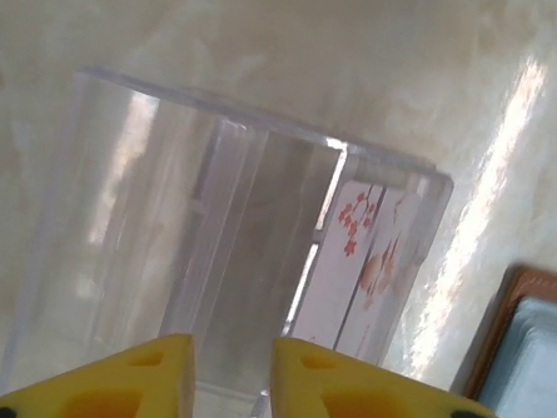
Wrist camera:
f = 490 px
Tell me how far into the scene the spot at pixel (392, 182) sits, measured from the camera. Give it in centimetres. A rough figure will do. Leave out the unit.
18
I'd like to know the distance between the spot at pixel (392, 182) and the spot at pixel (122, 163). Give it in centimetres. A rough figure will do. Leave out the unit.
10
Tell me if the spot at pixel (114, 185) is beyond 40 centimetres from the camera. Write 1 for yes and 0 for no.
0
